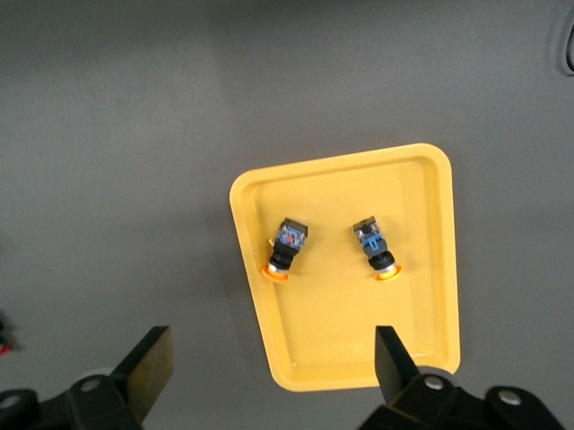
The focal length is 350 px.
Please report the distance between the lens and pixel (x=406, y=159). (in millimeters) 409
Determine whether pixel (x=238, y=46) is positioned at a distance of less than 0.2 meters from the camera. no
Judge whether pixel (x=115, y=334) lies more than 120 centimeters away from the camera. no
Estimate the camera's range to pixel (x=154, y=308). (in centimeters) 53.3
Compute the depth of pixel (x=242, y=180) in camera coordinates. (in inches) 16.7
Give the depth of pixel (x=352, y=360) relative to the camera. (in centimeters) 52.2
